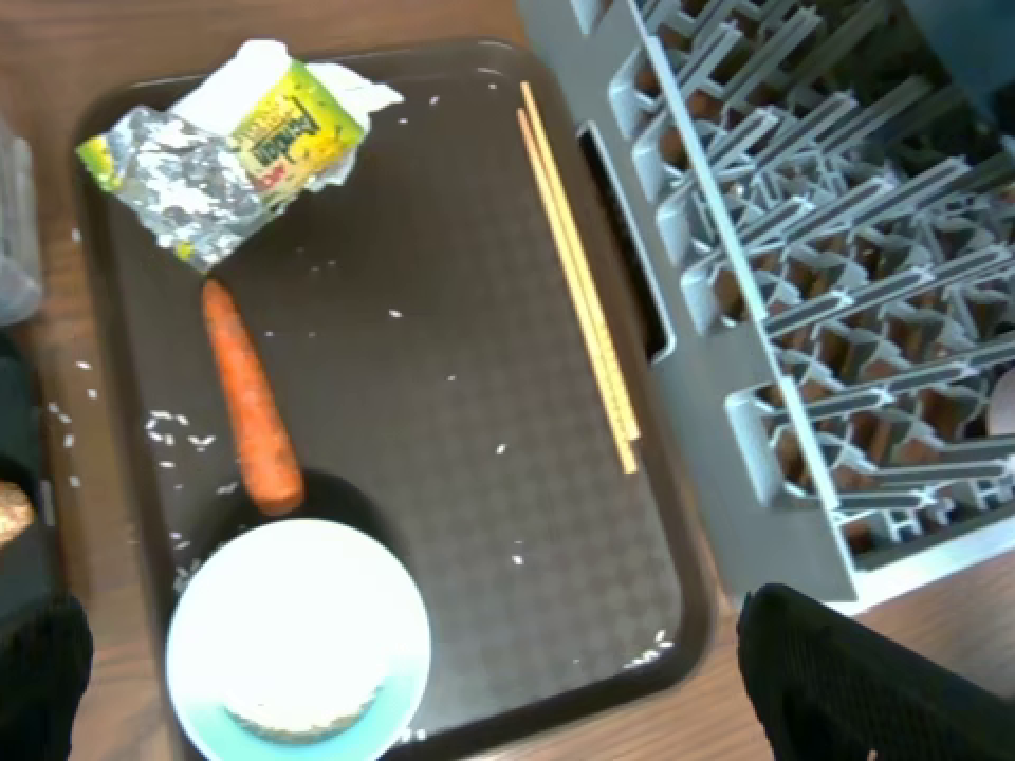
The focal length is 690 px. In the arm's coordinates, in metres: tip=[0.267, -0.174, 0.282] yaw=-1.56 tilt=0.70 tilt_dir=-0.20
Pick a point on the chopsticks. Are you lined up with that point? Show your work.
Chopsticks: pixel (580, 275)
Going straight down, the gripper lands at: (322, 561)
Error right in the picture ≈ 0.153 m
Error up in the picture ≈ 0.171 m
Picture right, in the arm's axes = (cos(yaw), sin(yaw)) = (cos(-1.56), sin(-1.56)) = (0.011, -1.000)
Picture up, in the arm's axes = (-sin(yaw), cos(yaw)) = (1.000, 0.011)
Move = error right · picture right + error up · picture up = 0.153 · (0.011, -1.000) + 0.171 · (1.000, 0.011) = (0.173, -0.151) m
Goal = tip + move = (0.267, -0.174) + (0.173, -0.151) = (0.440, -0.325) m
Distance to move = √(0.173² + (-0.151)²) = 0.230 m
Lined up (within 0.02 m)? 0.230 ≥ 0.02, so no
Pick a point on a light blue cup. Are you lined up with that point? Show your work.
Light blue cup: pixel (297, 656)
Going straight down, the gripper lands at: (322, 561)
Error right in the picture ≈ -0.011 m
Error up in the picture ≈ -0.048 m
Picture right, in the arm's axes = (cos(yaw), sin(yaw)) = (cos(-1.56), sin(-1.56)) = (0.011, -1.000)
Picture up, in the arm's axes = (-sin(yaw), cos(yaw)) = (1.000, 0.011)
Move = error right · picture right + error up · picture up = -0.011 · (0.011, -1.000) + (-0.048) · (1.000, 0.011) = (-0.048, 0.010) m
Goal = tip + move = (0.267, -0.174) + (-0.048, 0.010) = (0.219, -0.164) m
Distance to move = √((-0.048)² + 0.010²) = 0.049 m
Lined up (within 0.02 m)? 0.049 ≥ 0.02, so no
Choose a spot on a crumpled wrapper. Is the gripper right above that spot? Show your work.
Crumpled wrapper: pixel (229, 149)
Going straight down, the gripper lands at: (322, 561)
Error right in the picture ≈ -0.063 m
Error up in the picture ≈ 0.228 m
Picture right, in the arm's axes = (cos(yaw), sin(yaw)) = (cos(-1.56), sin(-1.56)) = (0.011, -1.000)
Picture up, in the arm's axes = (-sin(yaw), cos(yaw)) = (1.000, 0.011)
Move = error right · picture right + error up · picture up = -0.063 · (0.011, -1.000) + 0.228 · (1.000, 0.011) = (0.227, 0.066) m
Goal = tip + move = (0.267, -0.174) + (0.227, 0.066) = (0.494, -0.108) m
Distance to move = √(0.227² + 0.066²) = 0.236 m
Lined up (within 0.02 m)? 0.236 ≥ 0.02, so no
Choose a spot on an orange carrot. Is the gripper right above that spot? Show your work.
Orange carrot: pixel (252, 398)
Going straight down, the gripper lands at: (322, 561)
Error right in the picture ≈ -0.040 m
Error up in the picture ≈ 0.082 m
Picture right, in the arm's axes = (cos(yaw), sin(yaw)) = (cos(-1.56), sin(-1.56)) = (0.011, -1.000)
Picture up, in the arm's axes = (-sin(yaw), cos(yaw)) = (1.000, 0.011)
Move = error right · picture right + error up · picture up = -0.040 · (0.011, -1.000) + 0.082 · (1.000, 0.011) = (0.082, 0.041) m
Goal = tip + move = (0.267, -0.174) + (0.082, 0.041) = (0.349, -0.133) m
Distance to move = √(0.082² + 0.041²) = 0.092 m
Lined up (within 0.02 m)? 0.092 ≥ 0.02, so no
